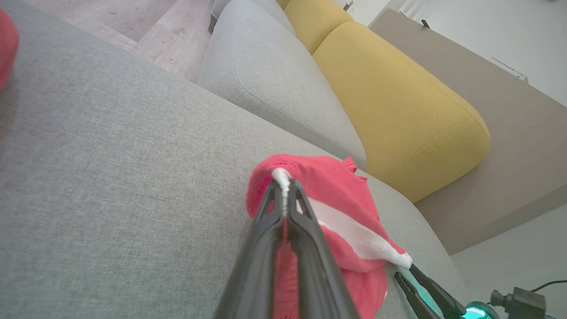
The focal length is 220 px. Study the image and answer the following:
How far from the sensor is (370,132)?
863mm

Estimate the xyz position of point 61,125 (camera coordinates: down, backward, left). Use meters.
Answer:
(-0.032, -0.150, 0.161)

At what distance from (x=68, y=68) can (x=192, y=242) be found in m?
0.193

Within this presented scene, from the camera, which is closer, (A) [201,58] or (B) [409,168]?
(B) [409,168]

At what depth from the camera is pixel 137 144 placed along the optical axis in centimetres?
17.9

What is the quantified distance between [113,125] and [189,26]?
1.515 meters

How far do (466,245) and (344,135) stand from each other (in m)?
0.755

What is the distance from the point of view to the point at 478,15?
4.068 feet

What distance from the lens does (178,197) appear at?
17.2cm

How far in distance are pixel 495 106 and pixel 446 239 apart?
56.8 centimetres

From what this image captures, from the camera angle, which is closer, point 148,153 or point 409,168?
point 148,153

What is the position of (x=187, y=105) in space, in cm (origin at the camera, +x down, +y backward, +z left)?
(-7.5, -25.6, 11.4)

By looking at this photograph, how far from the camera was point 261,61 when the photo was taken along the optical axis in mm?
613

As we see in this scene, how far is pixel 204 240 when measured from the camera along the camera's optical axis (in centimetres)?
16.4

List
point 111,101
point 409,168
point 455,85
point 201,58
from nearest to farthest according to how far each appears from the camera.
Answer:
point 111,101
point 409,168
point 455,85
point 201,58

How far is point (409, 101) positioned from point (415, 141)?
0.170 meters

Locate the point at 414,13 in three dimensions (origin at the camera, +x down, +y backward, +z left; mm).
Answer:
(-1125, -1510, -944)

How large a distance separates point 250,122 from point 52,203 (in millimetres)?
249

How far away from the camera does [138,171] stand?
0.542ft

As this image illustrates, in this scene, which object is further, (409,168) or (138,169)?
(409,168)

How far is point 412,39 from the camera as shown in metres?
1.258

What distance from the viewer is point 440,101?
714mm

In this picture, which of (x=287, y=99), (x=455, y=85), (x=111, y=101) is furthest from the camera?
(x=455, y=85)
